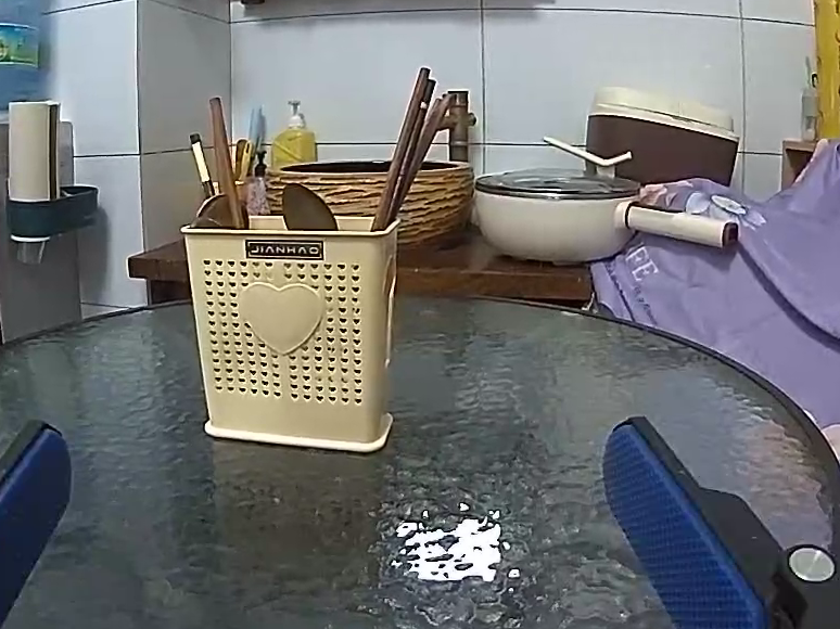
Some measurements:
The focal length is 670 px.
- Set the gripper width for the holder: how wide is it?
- 13.5 centimeters or so.
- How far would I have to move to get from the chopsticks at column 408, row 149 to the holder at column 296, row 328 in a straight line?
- I get 14.8 centimeters.
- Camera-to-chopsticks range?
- The chopsticks sit about 47.0 centimeters away.
